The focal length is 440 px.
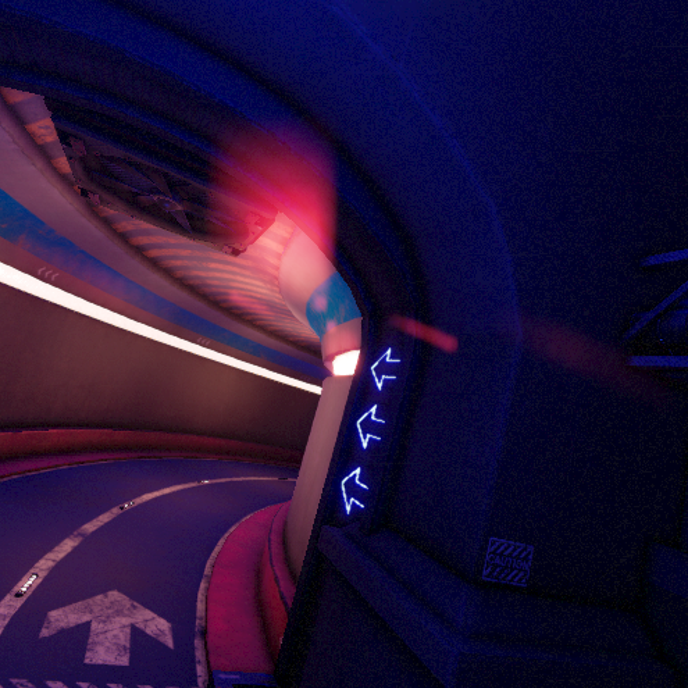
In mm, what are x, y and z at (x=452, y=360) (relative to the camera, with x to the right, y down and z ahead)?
(2064, 288, 8667)

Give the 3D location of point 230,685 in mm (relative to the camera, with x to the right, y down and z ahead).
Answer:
(-2427, 7163, 9764)

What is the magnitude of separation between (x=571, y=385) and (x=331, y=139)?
640cm

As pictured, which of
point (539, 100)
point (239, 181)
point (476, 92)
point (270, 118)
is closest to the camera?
point (476, 92)

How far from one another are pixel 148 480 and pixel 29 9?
23278 millimetres

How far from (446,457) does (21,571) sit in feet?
40.2

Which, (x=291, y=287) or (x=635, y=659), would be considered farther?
(x=291, y=287)

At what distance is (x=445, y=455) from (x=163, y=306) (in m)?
26.1

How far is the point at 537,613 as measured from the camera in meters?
7.00

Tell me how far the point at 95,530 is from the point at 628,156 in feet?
64.2

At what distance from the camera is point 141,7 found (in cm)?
714

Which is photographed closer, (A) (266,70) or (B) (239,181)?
(A) (266,70)

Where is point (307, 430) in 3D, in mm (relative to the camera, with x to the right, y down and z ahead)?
(-4052, 9247, 49227)

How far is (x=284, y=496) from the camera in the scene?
3109 cm

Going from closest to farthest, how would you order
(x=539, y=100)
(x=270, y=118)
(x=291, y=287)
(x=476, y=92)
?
(x=476, y=92)
(x=539, y=100)
(x=270, y=118)
(x=291, y=287)

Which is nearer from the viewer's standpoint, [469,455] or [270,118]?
[469,455]

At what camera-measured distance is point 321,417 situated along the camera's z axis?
661 inches

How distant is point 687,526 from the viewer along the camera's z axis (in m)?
8.70

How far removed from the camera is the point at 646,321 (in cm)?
792

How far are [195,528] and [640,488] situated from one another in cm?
1726

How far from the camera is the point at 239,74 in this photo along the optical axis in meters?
8.02

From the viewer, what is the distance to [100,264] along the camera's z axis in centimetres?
2206

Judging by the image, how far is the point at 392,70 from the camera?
259 inches
